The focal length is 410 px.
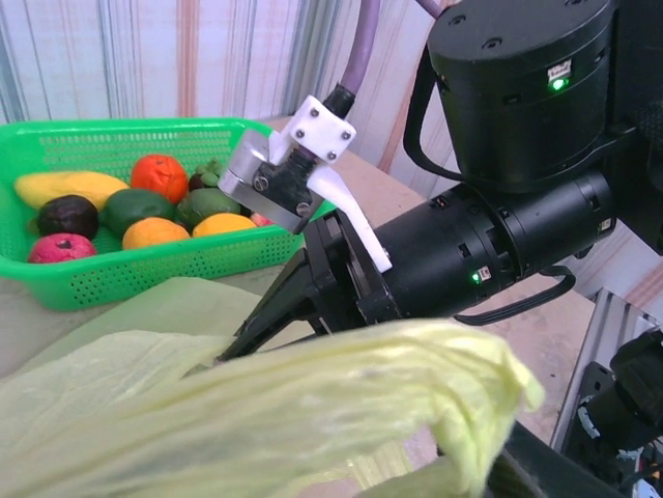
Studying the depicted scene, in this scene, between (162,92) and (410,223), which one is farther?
(162,92)

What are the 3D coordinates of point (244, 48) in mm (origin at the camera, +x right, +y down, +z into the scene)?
(-156, -376, 762)

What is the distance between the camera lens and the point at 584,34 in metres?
0.116

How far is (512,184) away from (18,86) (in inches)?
24.51

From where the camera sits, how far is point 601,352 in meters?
0.576

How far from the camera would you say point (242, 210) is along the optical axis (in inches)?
21.59

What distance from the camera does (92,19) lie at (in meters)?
0.541

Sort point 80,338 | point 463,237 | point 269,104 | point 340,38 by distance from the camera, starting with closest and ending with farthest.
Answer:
point 463,237 < point 80,338 < point 340,38 < point 269,104

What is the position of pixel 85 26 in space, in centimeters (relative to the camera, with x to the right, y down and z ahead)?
(-32.7, -29.6, 53.9)

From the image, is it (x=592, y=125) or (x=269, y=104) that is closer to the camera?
(x=592, y=125)

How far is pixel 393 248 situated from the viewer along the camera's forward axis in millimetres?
184

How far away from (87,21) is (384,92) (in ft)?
1.719

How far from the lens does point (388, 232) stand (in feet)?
0.627

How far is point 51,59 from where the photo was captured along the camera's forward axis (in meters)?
0.531

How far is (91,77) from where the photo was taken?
0.582m

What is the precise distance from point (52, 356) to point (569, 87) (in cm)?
43.4

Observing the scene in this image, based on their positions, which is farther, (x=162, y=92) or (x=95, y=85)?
(x=162, y=92)

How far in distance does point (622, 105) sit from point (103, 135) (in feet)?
1.835

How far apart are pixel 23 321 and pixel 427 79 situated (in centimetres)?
43.8

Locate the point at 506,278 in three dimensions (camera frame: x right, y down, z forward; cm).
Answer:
(8.1, 1.5, 18.3)

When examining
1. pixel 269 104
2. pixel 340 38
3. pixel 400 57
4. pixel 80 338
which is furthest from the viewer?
pixel 269 104

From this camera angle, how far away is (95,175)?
0.502 meters

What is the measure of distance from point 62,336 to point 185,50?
50.2cm
